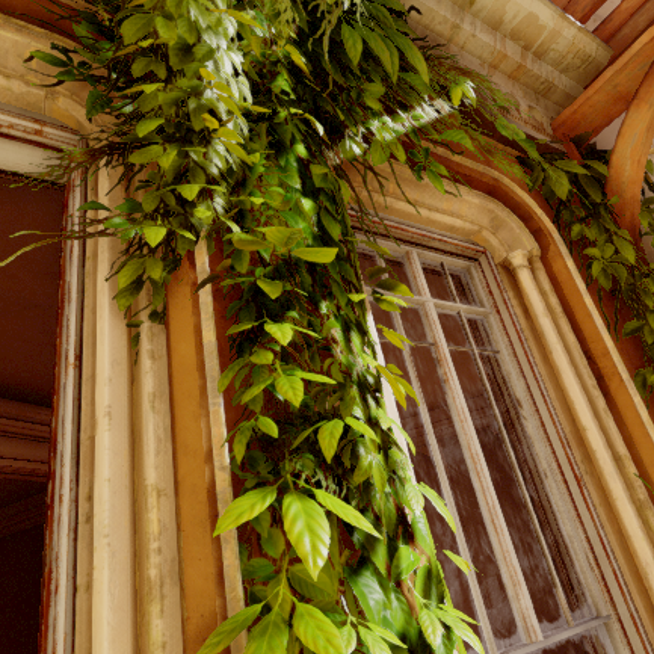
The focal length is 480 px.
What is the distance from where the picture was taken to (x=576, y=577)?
7.34 ft

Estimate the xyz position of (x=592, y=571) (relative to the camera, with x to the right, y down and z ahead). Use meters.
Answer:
(1.23, 1.14, 2.16)

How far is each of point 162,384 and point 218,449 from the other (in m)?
0.27

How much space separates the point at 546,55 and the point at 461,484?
604 cm

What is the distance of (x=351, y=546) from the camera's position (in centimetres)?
124

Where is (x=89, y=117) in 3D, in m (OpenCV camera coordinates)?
(-0.71, -0.62, 1.50)

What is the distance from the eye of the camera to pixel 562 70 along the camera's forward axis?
11.1ft

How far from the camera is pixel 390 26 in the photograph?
248 centimetres

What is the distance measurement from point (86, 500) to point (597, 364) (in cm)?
246

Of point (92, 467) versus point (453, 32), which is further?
point (453, 32)

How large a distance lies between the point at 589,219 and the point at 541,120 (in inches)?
30.2

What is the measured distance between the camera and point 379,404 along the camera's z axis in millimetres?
1418

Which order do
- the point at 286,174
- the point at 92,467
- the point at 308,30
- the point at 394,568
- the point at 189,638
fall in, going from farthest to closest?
the point at 308,30 > the point at 286,174 > the point at 92,467 > the point at 394,568 > the point at 189,638

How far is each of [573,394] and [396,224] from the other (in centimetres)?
128

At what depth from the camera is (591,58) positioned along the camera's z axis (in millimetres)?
3335

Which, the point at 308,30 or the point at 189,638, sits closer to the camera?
the point at 189,638

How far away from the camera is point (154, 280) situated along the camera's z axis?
141 cm

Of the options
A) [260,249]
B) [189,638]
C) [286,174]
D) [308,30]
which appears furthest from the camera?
[308,30]

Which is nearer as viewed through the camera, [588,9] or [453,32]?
[453,32]

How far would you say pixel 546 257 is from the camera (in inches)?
114

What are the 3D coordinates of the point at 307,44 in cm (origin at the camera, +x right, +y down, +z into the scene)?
(-9, -121, 218)

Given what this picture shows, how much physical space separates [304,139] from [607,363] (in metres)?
1.92

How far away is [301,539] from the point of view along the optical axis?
0.91 meters
